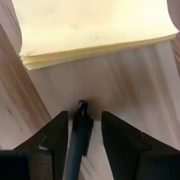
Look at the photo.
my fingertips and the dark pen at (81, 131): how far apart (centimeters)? 0.9 cm
